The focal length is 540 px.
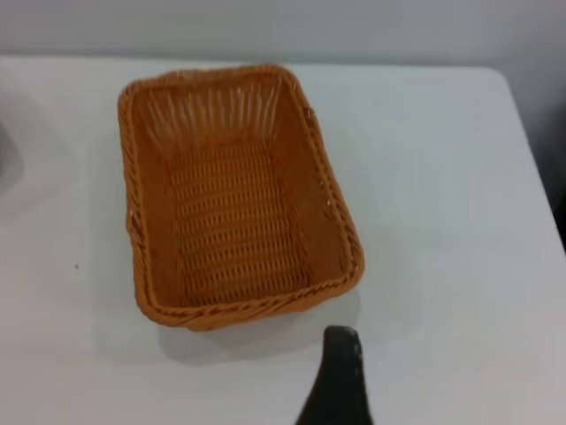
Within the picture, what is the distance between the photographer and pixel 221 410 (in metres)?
0.48

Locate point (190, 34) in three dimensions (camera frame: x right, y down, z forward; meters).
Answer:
(-0.117, -0.244, 0.724)

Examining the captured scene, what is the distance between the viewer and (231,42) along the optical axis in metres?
0.73

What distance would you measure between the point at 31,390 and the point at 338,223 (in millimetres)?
310

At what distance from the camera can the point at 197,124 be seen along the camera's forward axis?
2.075 feet

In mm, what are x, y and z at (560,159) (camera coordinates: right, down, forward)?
(483, -99, 931)

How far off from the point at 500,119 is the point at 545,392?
63.5 cm

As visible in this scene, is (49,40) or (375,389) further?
(49,40)

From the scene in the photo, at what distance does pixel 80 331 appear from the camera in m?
0.51

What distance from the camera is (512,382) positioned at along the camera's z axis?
1.635ft

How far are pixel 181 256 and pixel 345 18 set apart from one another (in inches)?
14.96

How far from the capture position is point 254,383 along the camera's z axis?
1.607 ft

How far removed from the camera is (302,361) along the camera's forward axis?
1.650 feet

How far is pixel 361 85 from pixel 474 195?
8.47 inches

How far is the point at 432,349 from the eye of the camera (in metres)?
0.51

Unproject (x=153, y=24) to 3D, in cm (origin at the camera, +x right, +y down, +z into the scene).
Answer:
(-16.3, -25.3, 71.0)

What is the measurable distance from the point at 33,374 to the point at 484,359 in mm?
415

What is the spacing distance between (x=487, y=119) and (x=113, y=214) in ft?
1.56

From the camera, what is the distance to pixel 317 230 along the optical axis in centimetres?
52.9
